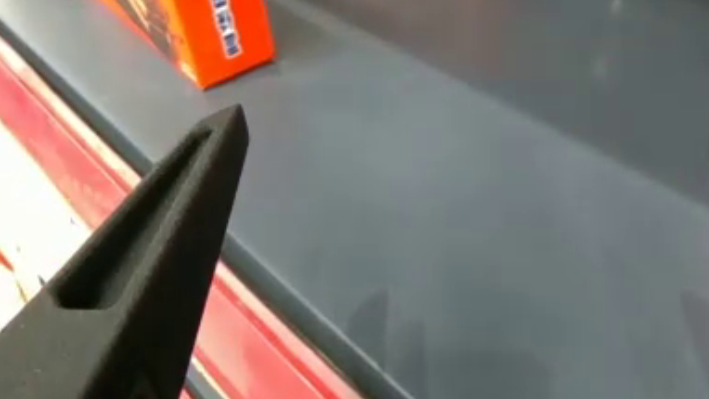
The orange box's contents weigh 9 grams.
What's the distance to the spot at pixel (440,249) from the camera position? Report lengths in mm. Return JSON. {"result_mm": 205}
What depth does the camera see the spot at pixel (580,186) at? Report lengths in mm. Return JSON. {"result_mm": 217}
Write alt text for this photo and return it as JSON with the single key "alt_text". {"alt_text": "A black gripper finger over a grey surface with a red edge, with part of an orange box at the top."}
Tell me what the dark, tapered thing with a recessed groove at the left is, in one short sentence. It looks like a finger of the gripper.
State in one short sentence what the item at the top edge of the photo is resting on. The orange box is resting on the grey surface.
The spot at (461,221) and the spot at pixel (240,71): which is further from the camera? Return JSON. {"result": "spot at pixel (240,71)"}
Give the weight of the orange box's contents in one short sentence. The orange box's contents weigh 9 grams.
